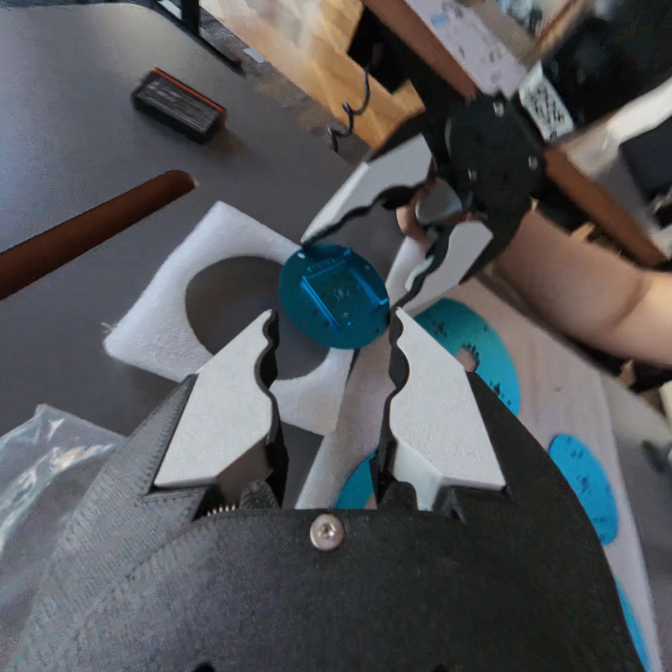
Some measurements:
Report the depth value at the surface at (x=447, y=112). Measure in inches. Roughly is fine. Looks like 7 inches.
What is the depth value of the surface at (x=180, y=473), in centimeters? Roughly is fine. About 6 centimeters from the camera.
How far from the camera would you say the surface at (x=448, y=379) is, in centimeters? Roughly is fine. 9 centimeters from the camera.
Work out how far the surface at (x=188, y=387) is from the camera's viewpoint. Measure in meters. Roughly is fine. Approximately 0.09 meters.
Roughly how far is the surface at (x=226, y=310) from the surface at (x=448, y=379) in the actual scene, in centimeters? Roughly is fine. Roughly 13 centimeters in a straight line.
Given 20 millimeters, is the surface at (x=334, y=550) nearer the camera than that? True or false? false
